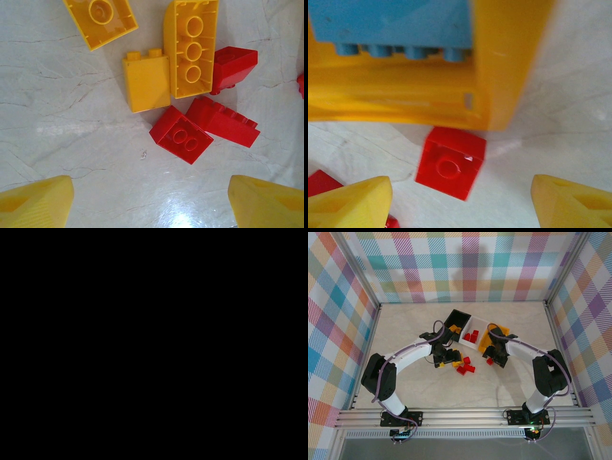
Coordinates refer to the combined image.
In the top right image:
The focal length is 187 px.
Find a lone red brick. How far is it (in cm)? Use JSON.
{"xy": [450, 161], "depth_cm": 9.9}
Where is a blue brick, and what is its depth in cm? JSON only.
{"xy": [388, 23], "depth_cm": 6.6}
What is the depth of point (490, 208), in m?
0.135
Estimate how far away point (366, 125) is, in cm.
12.9
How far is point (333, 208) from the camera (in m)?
0.071
